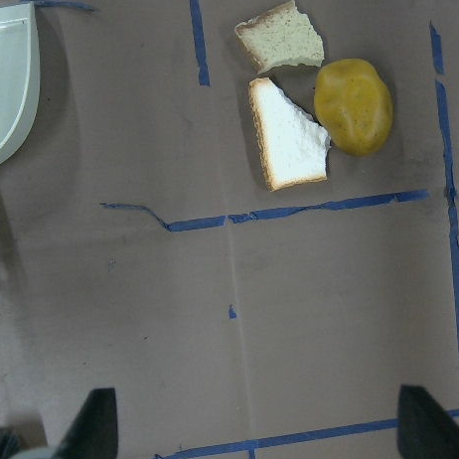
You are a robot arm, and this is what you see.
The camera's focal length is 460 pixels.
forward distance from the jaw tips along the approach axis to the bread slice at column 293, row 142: 12.0 inches
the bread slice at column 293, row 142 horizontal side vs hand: Right
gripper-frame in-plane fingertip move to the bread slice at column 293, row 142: 2.2 inches to the right, then 4.4 inches up
